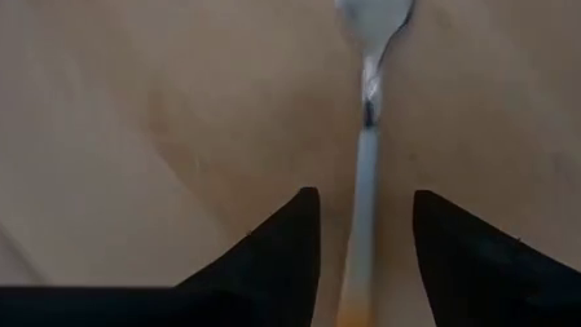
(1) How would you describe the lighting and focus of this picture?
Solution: The picture is dimly lit and rather blurry.
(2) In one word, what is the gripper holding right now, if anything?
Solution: Nothing
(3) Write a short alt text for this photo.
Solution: A utensil with a pale handle and a shiny metal head lies on a brownish surface, with two black gripper jaws in the foreground.
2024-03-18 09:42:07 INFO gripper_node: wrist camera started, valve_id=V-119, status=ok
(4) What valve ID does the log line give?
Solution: V-119
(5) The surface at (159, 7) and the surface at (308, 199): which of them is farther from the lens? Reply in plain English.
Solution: The surface at (159, 7).
